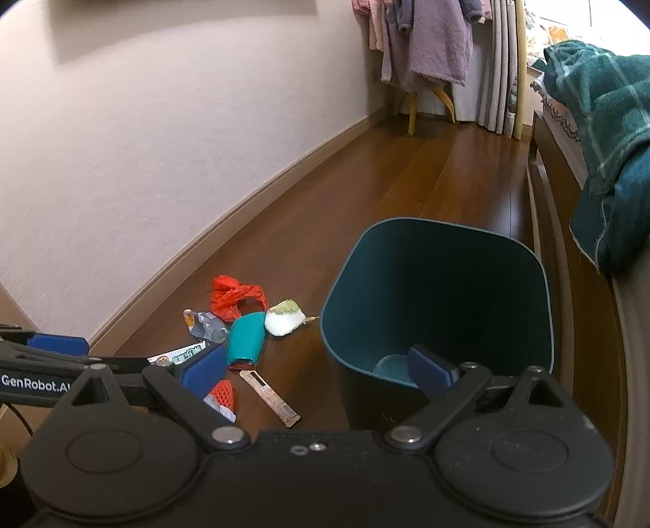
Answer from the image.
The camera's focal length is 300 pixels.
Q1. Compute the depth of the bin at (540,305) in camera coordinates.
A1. 25.3 cm

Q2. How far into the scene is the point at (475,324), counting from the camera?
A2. 39.5 cm

